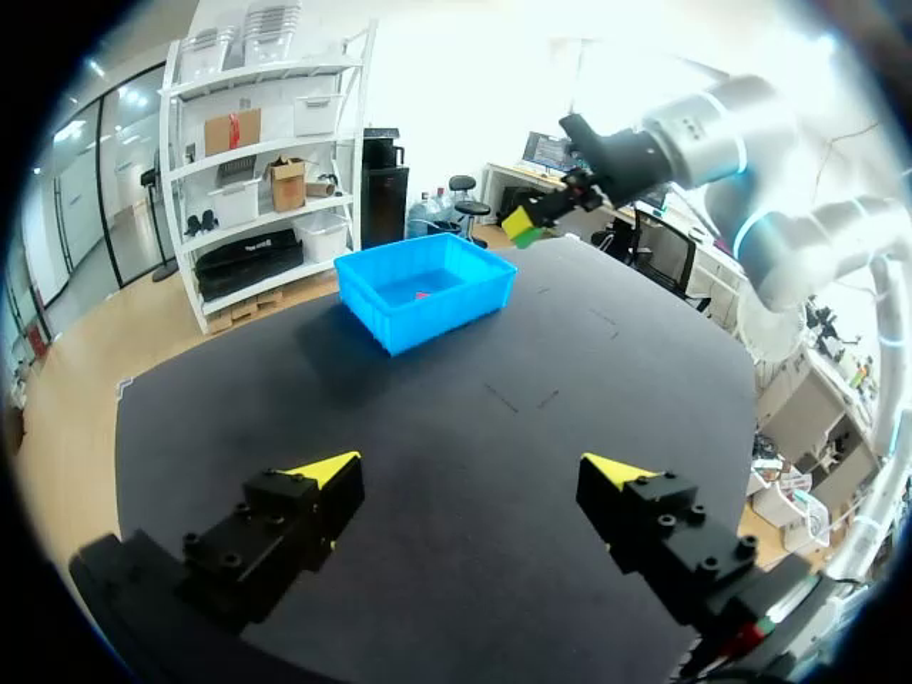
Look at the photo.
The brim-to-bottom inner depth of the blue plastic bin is 0.07 m.
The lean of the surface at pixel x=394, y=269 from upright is 6°.
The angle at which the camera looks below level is 39°.
